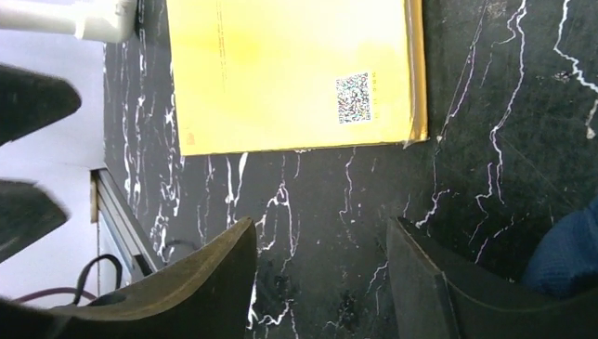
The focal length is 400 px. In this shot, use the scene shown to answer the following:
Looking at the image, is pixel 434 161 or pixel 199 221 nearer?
pixel 434 161

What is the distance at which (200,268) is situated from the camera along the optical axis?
3.73 inches

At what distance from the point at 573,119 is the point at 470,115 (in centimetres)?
3.2

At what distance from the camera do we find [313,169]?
20.2 centimetres

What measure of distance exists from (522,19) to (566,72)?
0.021 metres

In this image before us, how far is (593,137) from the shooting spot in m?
0.101

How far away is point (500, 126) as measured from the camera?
12.2 centimetres

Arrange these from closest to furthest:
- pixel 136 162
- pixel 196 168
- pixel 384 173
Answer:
1. pixel 384 173
2. pixel 196 168
3. pixel 136 162

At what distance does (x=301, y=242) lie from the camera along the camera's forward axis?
216mm

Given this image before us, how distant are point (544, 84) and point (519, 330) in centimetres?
8.9

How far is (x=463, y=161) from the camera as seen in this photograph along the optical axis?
0.438 ft

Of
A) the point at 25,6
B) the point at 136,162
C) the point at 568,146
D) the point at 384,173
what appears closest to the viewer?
the point at 568,146

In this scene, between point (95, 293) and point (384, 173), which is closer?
point (384, 173)

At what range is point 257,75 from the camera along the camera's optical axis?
0.208 metres

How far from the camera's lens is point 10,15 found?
0.353 m

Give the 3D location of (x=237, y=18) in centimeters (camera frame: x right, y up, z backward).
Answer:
(-3.3, 8.1, -22.0)

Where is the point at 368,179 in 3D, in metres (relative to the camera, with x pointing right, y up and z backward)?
(0.030, -0.004, -0.172)

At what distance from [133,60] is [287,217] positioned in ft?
0.990

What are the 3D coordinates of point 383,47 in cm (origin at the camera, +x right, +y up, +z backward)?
(3.0, 4.3, -13.9)

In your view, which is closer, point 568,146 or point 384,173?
point 568,146

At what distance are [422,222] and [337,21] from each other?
84 mm

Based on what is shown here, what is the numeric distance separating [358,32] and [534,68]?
0.204 feet

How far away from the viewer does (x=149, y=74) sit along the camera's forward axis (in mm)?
394
